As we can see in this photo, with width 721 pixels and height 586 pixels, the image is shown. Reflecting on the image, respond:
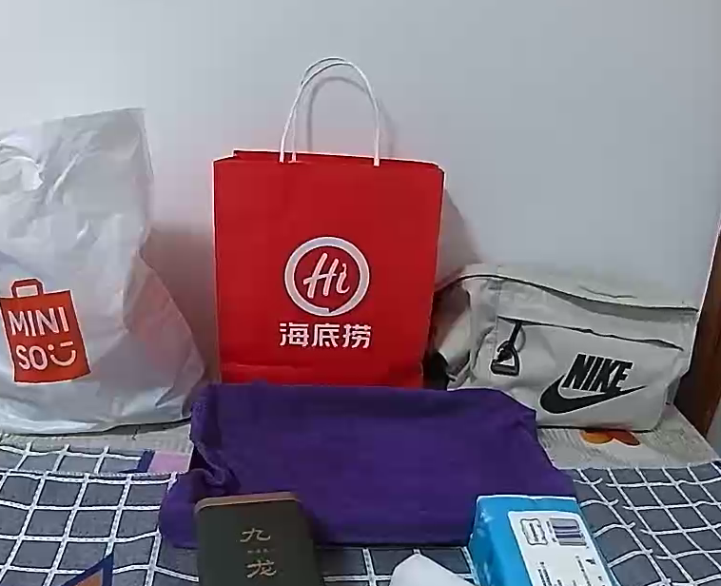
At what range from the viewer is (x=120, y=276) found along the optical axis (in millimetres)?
494

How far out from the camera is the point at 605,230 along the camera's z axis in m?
0.76

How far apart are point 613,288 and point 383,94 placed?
35.8cm

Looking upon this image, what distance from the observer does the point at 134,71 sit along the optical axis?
24.31 inches

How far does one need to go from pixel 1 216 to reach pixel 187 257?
26.7 centimetres

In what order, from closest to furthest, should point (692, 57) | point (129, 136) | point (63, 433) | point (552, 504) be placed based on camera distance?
point (552, 504) < point (129, 136) < point (63, 433) < point (692, 57)

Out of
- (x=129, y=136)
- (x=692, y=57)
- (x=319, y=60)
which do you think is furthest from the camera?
(x=692, y=57)

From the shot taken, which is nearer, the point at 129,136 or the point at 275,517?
the point at 275,517

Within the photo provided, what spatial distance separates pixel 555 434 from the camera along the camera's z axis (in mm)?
653

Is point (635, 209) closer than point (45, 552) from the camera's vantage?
No

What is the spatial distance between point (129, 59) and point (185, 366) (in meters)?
0.37

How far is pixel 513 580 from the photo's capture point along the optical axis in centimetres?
34.8

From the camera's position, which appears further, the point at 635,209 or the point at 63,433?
the point at 635,209

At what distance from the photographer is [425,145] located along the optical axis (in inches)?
27.45

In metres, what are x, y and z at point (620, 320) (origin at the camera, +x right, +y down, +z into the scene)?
(0.315, 0.018, 0.666)

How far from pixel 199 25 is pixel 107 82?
12.3cm

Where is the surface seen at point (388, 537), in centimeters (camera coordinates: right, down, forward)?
(2.4, 19.2, 43.4)

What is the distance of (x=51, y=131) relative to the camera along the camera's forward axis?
1.432ft

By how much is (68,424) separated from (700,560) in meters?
0.65

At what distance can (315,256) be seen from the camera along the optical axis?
0.59 m

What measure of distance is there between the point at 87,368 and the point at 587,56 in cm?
69.4

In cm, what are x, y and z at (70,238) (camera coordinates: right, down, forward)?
(-25.0, -6.1, 47.3)

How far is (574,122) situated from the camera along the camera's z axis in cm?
71.2
